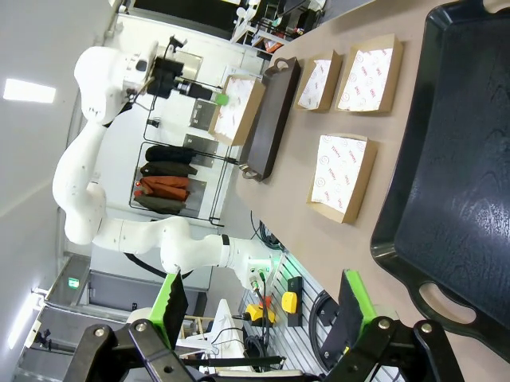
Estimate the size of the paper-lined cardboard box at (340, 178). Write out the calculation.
Actual span: about 15.7 cm
Opposite edges: (331, 219), (350, 134)
Span in the image = sqrt((350 - 331)^2 + (219 - 134)^2) = 87 px
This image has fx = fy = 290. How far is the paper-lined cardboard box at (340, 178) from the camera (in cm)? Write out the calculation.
Distance = focal length * actual span / span in the image = 290 * 15.7 / 87 = 52.3 cm
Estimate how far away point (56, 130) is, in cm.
286.7
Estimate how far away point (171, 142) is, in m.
4.07
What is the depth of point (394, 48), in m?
0.39
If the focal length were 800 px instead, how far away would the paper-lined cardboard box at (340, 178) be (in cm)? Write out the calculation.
Distance = focal length * actual span / span in the image = 800 * 15.7 / 87 = 144.4 cm
